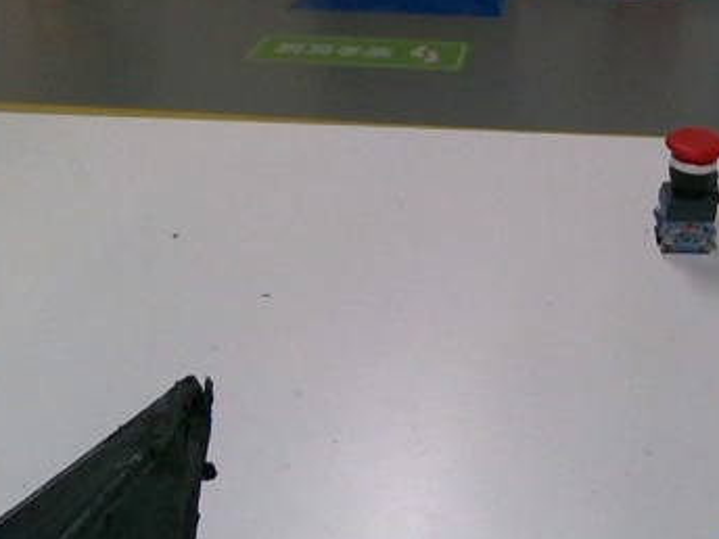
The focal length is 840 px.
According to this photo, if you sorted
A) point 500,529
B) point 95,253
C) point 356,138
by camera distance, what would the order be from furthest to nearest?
point 356,138
point 95,253
point 500,529

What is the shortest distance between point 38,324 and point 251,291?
120mm

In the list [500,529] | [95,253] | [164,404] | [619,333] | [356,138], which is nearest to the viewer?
[164,404]

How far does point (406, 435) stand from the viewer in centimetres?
40.7

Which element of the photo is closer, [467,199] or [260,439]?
[260,439]

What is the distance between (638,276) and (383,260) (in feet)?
0.53

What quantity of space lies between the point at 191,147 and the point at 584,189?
316mm

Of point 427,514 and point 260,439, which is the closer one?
point 427,514

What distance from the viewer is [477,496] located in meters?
0.37

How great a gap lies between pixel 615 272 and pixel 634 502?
17.8 centimetres

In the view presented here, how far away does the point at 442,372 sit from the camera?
44.2 centimetres

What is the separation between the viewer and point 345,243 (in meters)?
0.55

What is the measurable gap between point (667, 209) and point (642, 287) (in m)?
0.05

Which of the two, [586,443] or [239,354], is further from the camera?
[239,354]

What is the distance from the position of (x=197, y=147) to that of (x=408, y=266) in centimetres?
24.8

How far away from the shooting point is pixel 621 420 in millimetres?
400

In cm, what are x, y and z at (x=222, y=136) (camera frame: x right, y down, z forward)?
(-11.1, -11.1, 70.5)

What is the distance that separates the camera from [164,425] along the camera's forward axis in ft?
0.30

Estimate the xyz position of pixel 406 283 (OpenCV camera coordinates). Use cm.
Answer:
(3.0, 0.8, 51.2)

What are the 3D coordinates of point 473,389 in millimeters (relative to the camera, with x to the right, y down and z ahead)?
(59, 62, 429)

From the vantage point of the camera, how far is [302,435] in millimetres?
412

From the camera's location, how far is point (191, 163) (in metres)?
0.67

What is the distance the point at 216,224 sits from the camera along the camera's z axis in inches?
23.13
